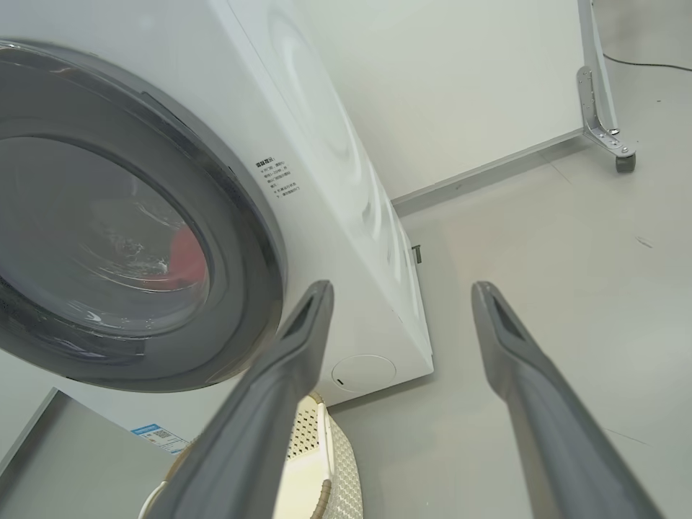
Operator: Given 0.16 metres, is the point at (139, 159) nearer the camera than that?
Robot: nope
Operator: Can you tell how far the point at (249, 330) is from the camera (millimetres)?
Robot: 461 millimetres
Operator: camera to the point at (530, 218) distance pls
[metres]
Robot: 0.810 metres
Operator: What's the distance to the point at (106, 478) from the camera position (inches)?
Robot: 33.1 inches
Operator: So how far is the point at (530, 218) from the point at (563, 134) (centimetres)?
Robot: 28.0 centimetres
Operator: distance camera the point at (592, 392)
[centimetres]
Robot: 46.5 centimetres
